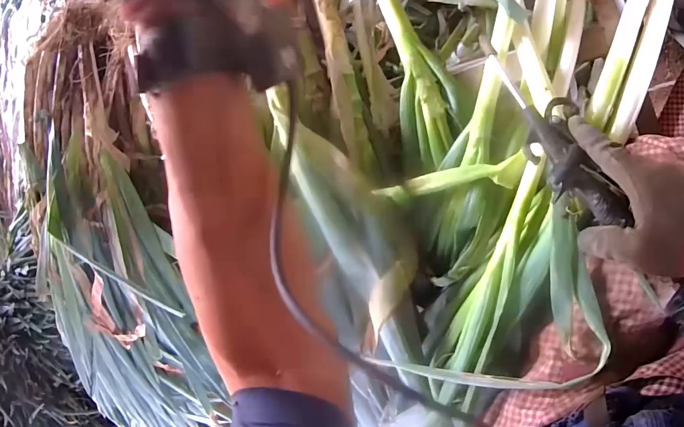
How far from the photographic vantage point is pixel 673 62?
1.709ft

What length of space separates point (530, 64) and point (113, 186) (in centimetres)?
64.7

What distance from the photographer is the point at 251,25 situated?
0.618ft

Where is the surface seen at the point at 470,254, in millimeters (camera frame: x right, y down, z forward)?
(141, 47, 438)

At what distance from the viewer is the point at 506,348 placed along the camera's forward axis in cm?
39.6

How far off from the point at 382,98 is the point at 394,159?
0.08m

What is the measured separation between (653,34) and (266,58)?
0.41m

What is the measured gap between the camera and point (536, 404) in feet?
1.17

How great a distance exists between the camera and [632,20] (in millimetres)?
327

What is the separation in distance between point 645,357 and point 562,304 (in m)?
0.12

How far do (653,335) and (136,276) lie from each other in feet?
2.33

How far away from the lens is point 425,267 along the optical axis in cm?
51.3

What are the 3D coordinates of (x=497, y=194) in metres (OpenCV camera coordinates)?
(0.168, -0.020, 0.423)

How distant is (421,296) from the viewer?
520 mm

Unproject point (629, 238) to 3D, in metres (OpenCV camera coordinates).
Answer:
(0.205, 0.023, 0.244)

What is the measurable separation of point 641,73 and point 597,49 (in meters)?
0.06

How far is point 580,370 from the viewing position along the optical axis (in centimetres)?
33.3

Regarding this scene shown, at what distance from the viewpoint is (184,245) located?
0.21 meters
